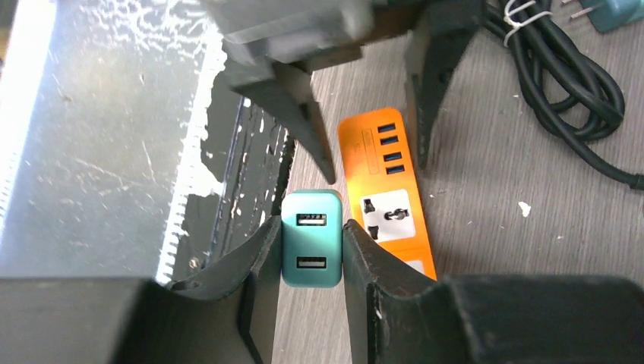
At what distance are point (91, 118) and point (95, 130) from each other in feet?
0.07

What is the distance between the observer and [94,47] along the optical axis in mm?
461

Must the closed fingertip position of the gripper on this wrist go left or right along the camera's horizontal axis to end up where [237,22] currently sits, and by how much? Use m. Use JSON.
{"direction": "left", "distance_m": 0.027}

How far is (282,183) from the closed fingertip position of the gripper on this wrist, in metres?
0.17

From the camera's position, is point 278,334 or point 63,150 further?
point 63,150

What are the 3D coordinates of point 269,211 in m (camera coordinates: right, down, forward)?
(-0.045, 0.024, 0.312)

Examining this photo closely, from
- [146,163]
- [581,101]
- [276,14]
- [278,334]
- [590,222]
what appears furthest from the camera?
[146,163]

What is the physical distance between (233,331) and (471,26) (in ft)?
0.44

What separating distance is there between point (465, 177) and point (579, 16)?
0.14 m

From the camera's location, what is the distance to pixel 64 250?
0.43 meters

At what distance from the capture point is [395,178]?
0.24m

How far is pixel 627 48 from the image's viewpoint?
215 mm

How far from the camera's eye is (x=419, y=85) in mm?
166

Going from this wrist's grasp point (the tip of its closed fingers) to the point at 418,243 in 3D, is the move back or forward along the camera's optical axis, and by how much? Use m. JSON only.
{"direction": "forward", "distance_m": 0.075}

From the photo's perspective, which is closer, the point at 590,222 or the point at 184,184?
the point at 590,222

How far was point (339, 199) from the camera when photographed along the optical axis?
13.6cm

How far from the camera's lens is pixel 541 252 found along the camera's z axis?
22.1 cm

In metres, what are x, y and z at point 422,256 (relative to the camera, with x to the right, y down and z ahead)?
(0.071, 0.048, 0.223)

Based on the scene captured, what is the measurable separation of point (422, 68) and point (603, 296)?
0.457 feet

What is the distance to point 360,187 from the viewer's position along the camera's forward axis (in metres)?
0.25

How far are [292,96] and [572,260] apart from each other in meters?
0.21

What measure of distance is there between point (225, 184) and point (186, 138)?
79 mm

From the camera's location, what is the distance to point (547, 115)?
0.674ft

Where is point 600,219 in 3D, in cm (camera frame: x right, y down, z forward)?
(18.3, 2.2, 21.0)

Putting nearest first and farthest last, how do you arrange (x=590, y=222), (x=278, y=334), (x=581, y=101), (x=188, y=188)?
(x=581, y=101) → (x=590, y=222) → (x=278, y=334) → (x=188, y=188)

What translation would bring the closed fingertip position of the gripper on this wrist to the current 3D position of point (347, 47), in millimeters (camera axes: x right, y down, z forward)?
(19, -94, 31)

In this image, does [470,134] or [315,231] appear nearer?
[315,231]
